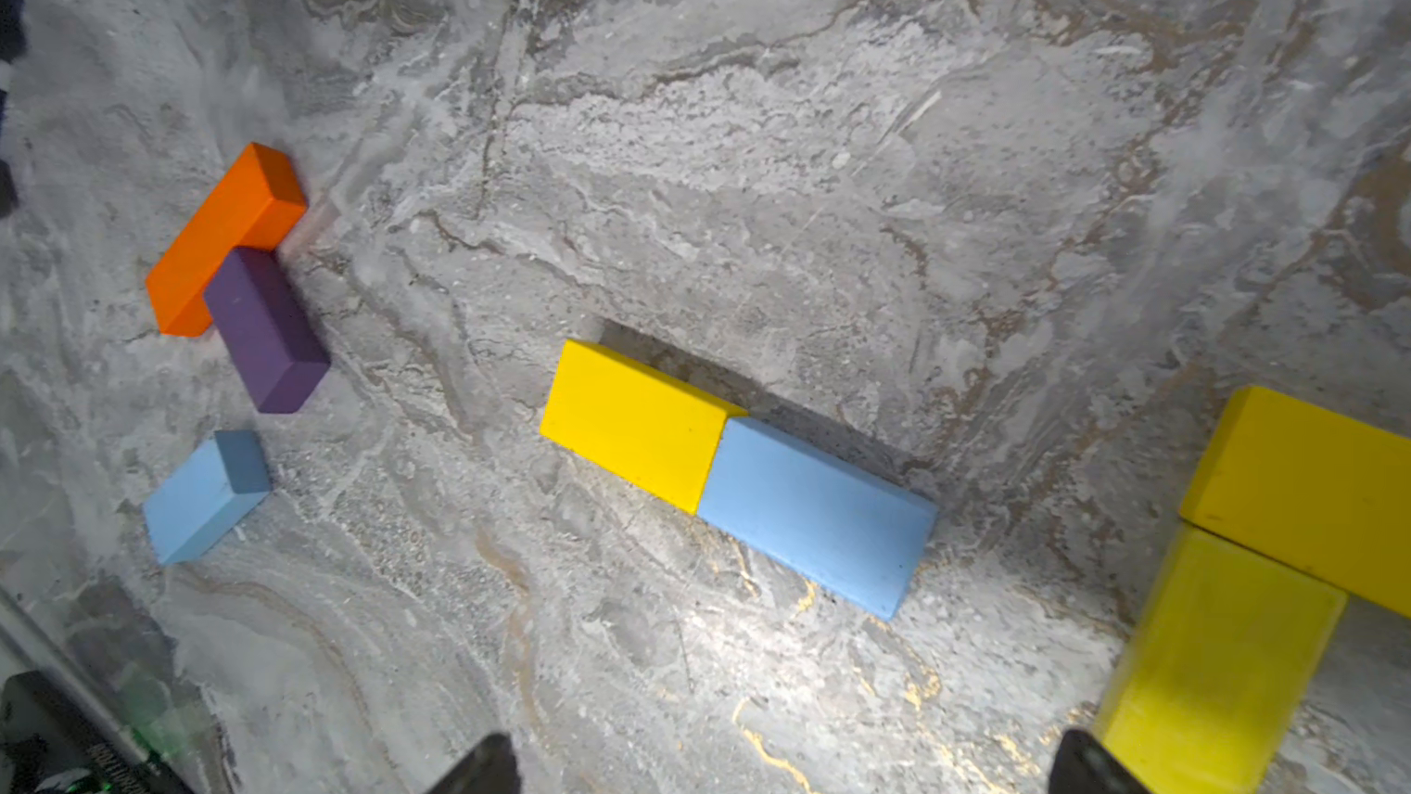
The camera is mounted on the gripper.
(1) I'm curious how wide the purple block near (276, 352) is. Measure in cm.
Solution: 3.3cm
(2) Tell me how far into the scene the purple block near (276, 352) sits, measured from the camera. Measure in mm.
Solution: 245mm
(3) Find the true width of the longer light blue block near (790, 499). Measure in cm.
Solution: 3.0cm
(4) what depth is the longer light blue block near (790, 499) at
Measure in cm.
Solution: 16.5cm
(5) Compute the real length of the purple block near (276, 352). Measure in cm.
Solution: 6.5cm
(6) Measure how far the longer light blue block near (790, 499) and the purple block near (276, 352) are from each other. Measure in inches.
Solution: 8.7in
